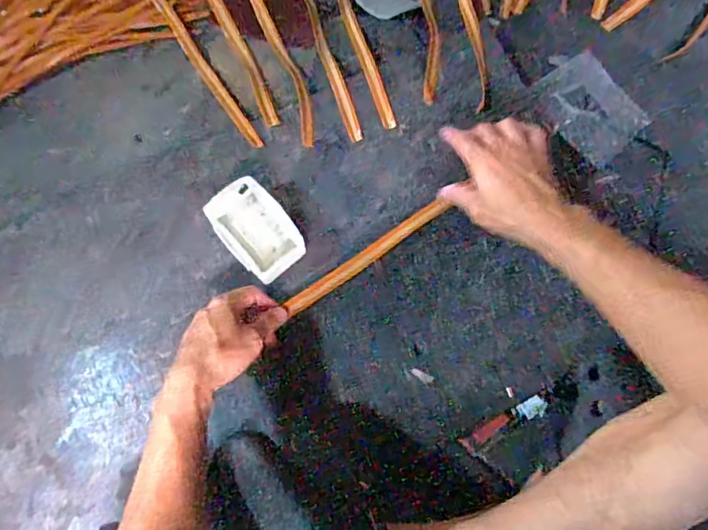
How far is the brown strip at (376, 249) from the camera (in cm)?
55.4
